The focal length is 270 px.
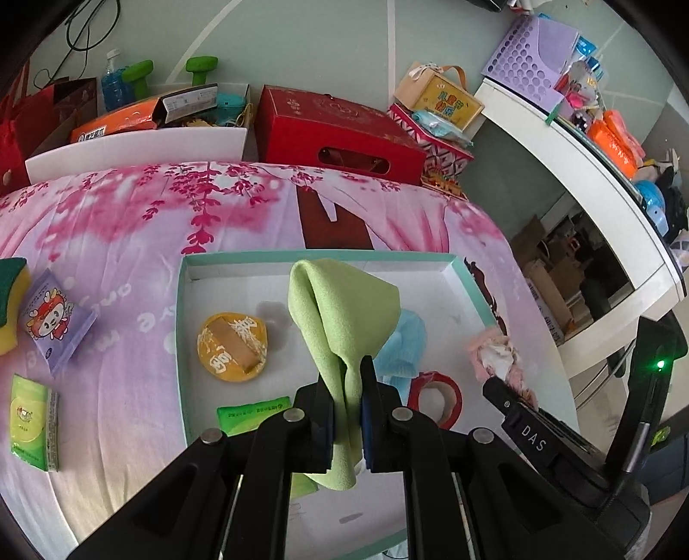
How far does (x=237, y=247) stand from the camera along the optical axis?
0.755ft

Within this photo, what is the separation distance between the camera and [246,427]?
12.9cm

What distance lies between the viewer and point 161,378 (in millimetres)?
145

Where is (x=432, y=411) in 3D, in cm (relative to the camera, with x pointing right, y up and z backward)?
(7.5, -9.7, -20.2)

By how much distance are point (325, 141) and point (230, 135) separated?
169 mm

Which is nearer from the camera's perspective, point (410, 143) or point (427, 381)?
point (427, 381)

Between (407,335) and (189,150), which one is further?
(189,150)

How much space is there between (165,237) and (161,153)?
0.566ft

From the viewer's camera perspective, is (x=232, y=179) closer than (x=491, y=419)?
No

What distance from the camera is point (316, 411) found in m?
0.081

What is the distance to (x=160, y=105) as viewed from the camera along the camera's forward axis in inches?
8.51

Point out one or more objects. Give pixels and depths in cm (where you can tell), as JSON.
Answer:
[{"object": "purple cartoon packet", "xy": [54, 319]}, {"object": "round yellow packet", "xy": [231, 345], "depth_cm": 16.2}, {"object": "white tray", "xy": [472, 287], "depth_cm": 28.3}, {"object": "pink floral bedspread", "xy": [129, 241], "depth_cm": 18.5}, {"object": "green packet", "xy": [254, 416], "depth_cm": 13.6}, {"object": "folded green cloth", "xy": [345, 319], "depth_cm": 9.5}]

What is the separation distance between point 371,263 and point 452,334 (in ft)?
0.371

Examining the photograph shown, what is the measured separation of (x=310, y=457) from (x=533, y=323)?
418mm

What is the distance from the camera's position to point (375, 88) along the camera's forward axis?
0.536 metres

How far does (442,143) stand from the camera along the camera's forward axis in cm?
52.0

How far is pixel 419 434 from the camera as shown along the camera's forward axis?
67 mm

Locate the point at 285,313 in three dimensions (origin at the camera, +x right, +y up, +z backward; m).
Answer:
(-0.047, -0.014, -0.209)
